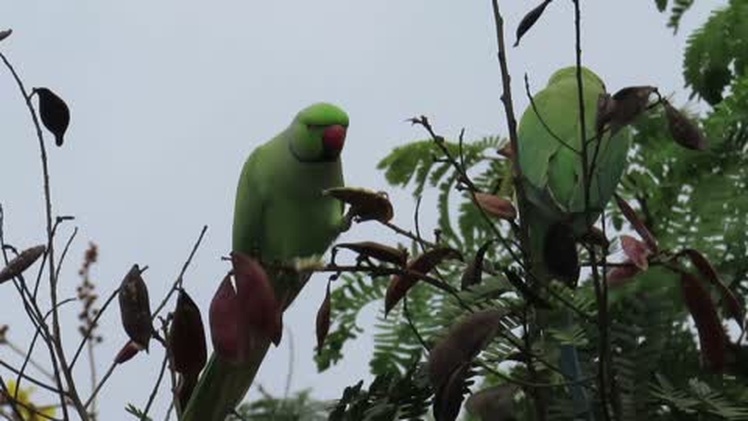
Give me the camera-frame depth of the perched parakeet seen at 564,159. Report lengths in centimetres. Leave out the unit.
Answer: 134
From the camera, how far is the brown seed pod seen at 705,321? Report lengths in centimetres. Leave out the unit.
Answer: 115
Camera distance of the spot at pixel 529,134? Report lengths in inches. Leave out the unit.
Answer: 54
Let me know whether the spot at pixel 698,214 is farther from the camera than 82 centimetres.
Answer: yes
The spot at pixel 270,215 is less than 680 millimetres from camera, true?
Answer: no
